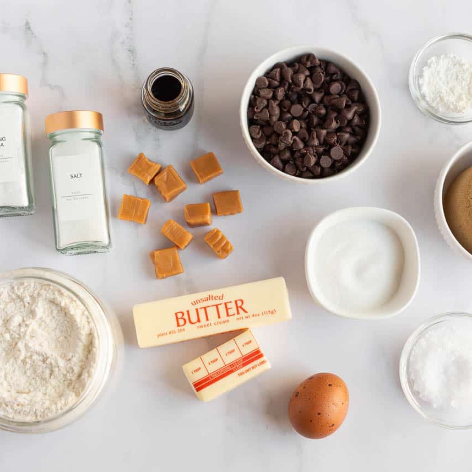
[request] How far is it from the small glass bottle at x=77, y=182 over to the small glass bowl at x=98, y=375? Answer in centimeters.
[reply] Close to 14.7 cm.
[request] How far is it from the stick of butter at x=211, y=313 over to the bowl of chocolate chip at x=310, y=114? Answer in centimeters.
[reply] Close to 17.1 cm.
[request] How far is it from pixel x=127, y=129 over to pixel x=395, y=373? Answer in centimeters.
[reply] Close to 29.6 cm.
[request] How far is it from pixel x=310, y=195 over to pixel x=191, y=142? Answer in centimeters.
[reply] Close to 10.6 cm.
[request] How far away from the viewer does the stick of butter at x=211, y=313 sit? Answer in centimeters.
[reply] Estimated at 59.7 cm.
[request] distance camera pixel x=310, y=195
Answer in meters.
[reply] 0.638 m, roughly.
